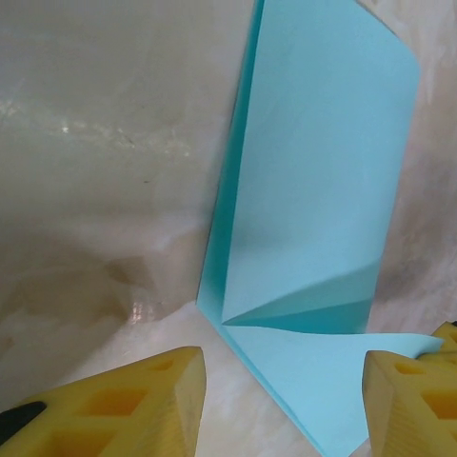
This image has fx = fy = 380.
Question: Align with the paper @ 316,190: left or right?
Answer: right

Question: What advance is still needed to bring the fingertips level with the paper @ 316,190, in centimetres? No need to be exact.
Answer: 6 cm

